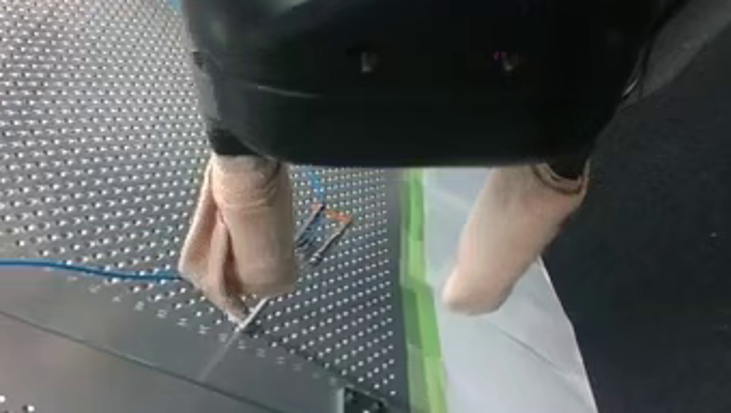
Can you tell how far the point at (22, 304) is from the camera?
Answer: 50.3 cm
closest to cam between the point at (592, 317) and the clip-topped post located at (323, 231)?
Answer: The clip-topped post located at (323, 231)
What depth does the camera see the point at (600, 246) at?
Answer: 107.0 cm
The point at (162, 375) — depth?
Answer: 53.1 cm
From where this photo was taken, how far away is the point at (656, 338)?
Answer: 94.7 cm
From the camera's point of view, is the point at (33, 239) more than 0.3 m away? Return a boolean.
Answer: True
